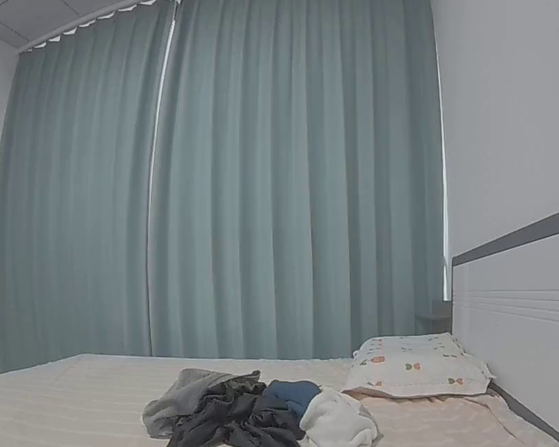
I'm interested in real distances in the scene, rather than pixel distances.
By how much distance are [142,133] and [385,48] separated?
1.572m

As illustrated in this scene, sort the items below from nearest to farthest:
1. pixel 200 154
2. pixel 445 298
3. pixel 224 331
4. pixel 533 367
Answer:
pixel 533 367
pixel 445 298
pixel 224 331
pixel 200 154

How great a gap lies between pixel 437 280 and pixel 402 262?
0.710 ft

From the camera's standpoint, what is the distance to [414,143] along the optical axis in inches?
76.94

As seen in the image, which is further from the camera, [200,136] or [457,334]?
[200,136]

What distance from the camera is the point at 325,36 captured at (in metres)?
2.199

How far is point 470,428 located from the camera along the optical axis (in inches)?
23.23

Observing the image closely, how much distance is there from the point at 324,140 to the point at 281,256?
69.5 cm

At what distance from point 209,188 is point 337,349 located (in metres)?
1.187

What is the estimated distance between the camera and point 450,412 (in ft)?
2.284

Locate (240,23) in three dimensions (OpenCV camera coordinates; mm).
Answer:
(-291, -1328, 2364)

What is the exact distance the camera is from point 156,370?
4.567 ft

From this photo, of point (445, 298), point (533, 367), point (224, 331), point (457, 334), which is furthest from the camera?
point (224, 331)

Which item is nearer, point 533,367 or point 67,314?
point 533,367

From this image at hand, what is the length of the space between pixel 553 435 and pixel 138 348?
2.184 m

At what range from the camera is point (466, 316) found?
3.890ft

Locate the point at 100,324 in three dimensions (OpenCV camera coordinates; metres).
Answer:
(-1.188, 0.591, 2.204)

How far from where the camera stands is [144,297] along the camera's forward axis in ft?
7.024

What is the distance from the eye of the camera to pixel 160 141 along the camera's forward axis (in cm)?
231.0

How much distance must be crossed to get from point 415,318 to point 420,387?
3.480ft

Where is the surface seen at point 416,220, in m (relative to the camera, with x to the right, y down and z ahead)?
(0.737, -0.037, 1.883)

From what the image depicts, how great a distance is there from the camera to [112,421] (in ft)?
2.545

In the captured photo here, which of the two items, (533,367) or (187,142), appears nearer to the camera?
(533,367)
